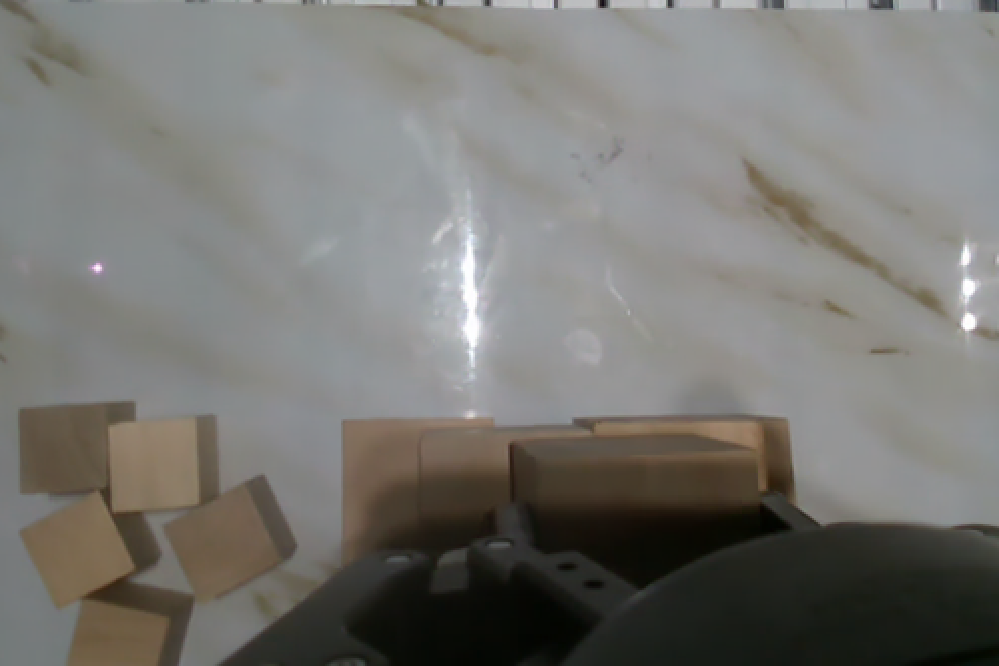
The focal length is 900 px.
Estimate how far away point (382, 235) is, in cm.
34.9
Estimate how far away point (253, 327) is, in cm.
34.3
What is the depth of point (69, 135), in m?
0.35
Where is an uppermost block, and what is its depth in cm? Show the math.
Position in the image: (61, 428)
Edge pixels: (76, 405), (79, 489)
Apparent size = sqrt((79 - 76)^2 + (489 - 405)^2) = 84 px
Actual size ≈ 2.8 cm
Distance from the camera = focal length * actual size / apparent size = 900 * 2.8 / 84 = 30.0 cm
